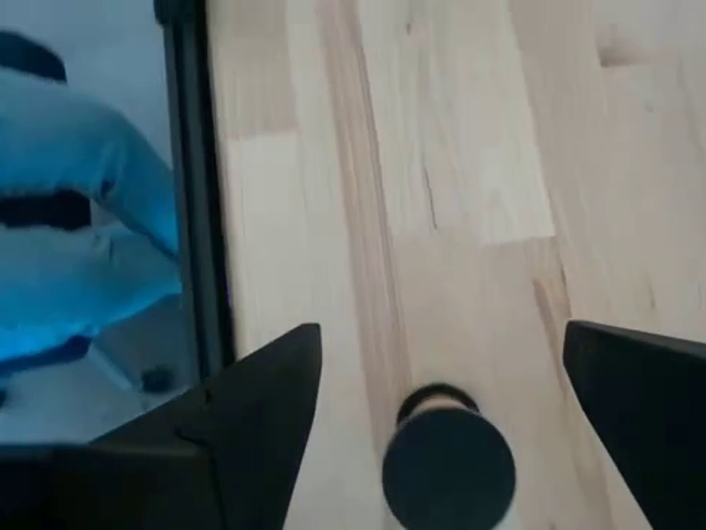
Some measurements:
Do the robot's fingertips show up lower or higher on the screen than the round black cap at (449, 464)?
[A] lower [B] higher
B
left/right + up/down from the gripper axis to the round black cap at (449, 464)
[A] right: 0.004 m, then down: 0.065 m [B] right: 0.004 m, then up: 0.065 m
A
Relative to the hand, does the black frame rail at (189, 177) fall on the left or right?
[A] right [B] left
B
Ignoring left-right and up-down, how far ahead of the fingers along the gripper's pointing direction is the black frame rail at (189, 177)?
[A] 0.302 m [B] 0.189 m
B
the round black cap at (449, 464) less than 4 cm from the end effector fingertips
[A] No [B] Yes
A
